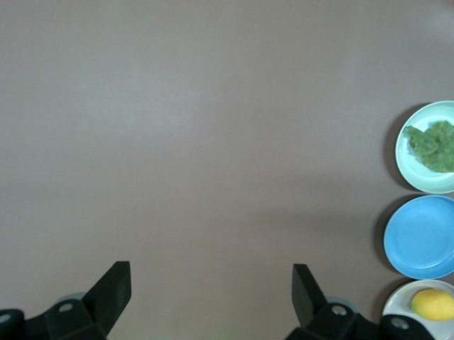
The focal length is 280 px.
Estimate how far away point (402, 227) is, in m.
0.624
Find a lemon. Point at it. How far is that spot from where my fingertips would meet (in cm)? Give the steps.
Where the fingertips would meet: pixel (212, 276), depth ≈ 16.4 cm
Lemon: pixel (433, 304), depth ≈ 60.2 cm
Forward = object depth - fingertip depth = 60.2 - 16.4 = 43.8 cm
Right of the fingertips ≈ 46.0 cm
Down from the fingertips ≈ 22.7 cm
Straight-line distance = √(forward² + right² + down²) = √(43.8² + 46.0² + 22.7²) = 67.5 cm
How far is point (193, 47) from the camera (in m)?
0.591
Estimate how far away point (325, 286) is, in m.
0.655
